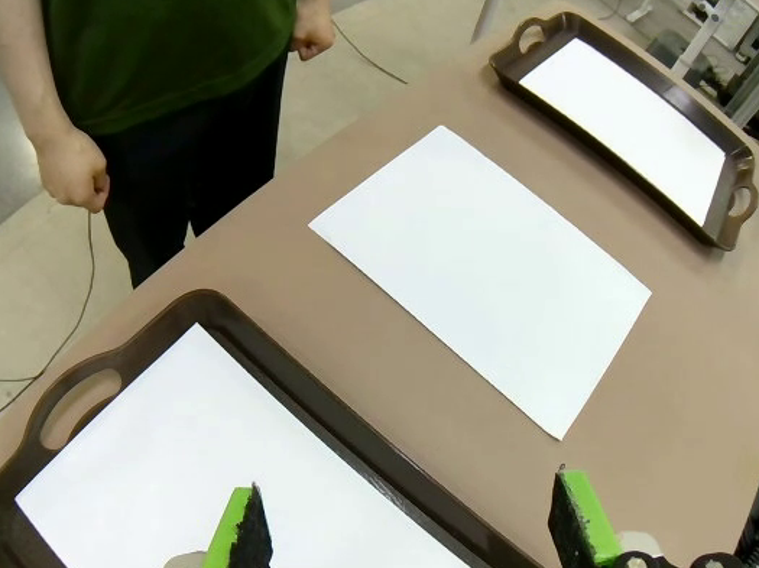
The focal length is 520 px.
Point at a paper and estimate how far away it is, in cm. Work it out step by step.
Position in the image: (537, 308)
Edge pixels: (379, 171), (606, 368)
Apparent span = √((606 - 379)² + (368 - 171)²) = 301 px
Actual span ≈ 29.5 cm
Distance = focal length · actual span / apparent span = 520 · 29.5 / 301 = 51.0 cm
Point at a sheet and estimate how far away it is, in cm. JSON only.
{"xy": [579, 80], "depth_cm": 64.6}
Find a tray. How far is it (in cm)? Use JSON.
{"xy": [733, 207], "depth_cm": 60.5}
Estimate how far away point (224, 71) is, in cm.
54.8
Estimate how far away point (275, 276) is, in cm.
44.2
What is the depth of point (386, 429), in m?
0.407
